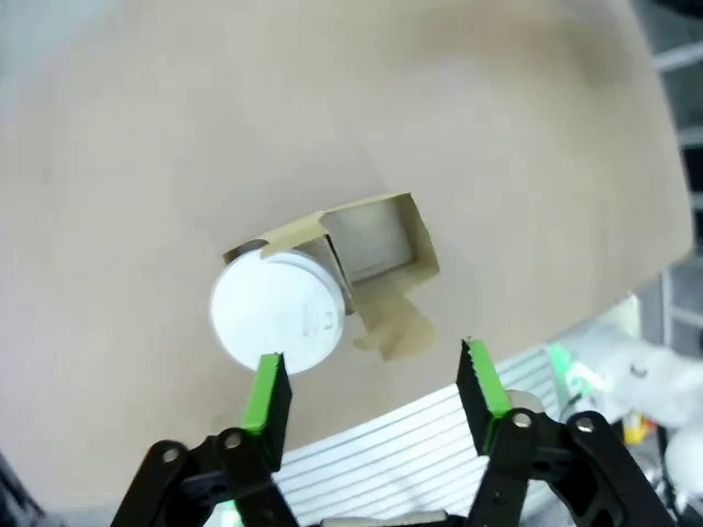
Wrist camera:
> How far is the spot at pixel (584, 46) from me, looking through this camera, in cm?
45.1 centimetres
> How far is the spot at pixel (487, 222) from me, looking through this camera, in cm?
46.3 centimetres
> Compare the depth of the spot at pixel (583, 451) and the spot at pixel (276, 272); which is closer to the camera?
The spot at pixel (583, 451)
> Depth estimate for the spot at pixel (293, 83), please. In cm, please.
41.2 centimetres
